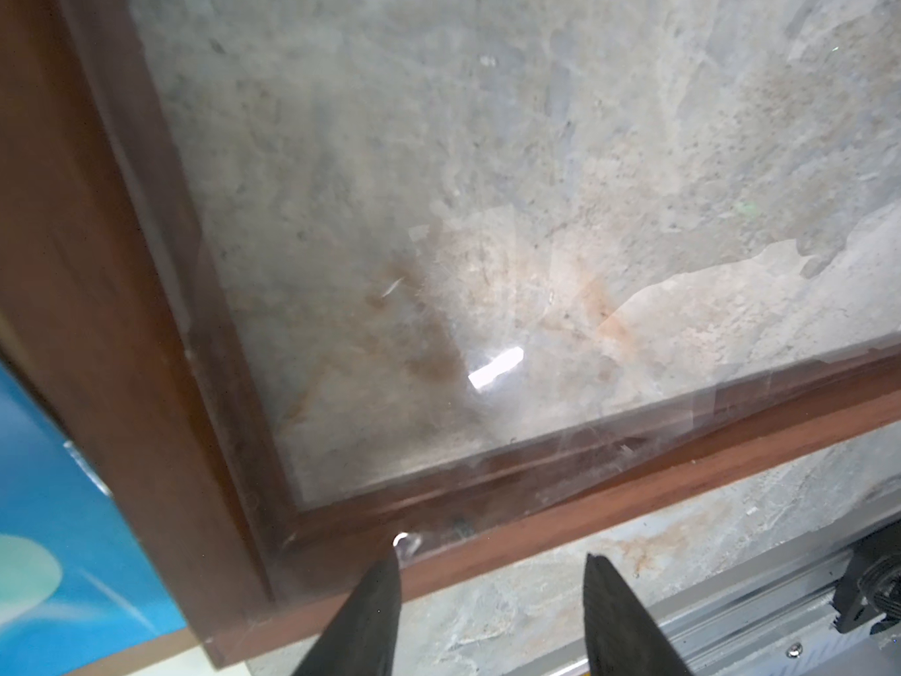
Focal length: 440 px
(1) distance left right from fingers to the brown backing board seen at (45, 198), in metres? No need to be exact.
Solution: 0.05 m left
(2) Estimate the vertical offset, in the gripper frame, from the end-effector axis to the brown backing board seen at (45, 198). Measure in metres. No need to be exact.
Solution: 0.08 m up
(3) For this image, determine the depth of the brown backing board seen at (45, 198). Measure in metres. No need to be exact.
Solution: 0.05 m
